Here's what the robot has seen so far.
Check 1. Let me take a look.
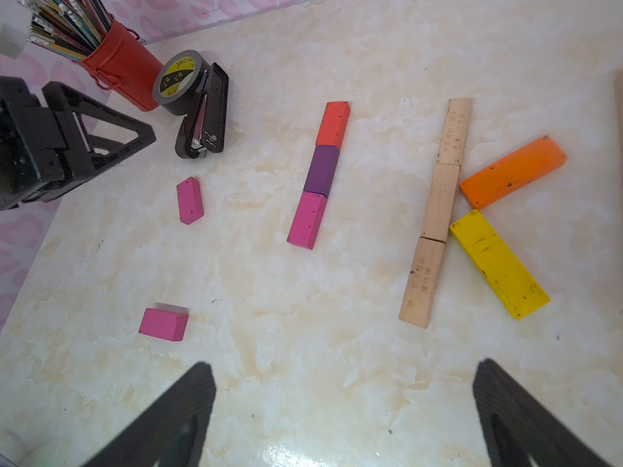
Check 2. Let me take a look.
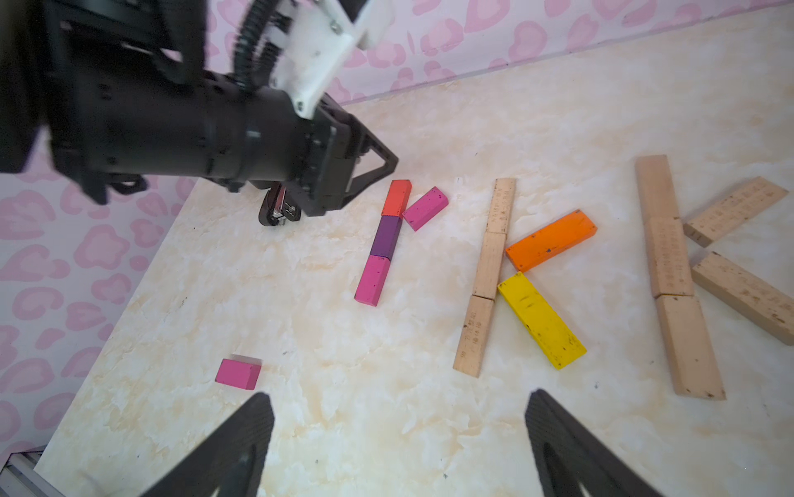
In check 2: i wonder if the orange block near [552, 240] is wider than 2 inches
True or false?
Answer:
false
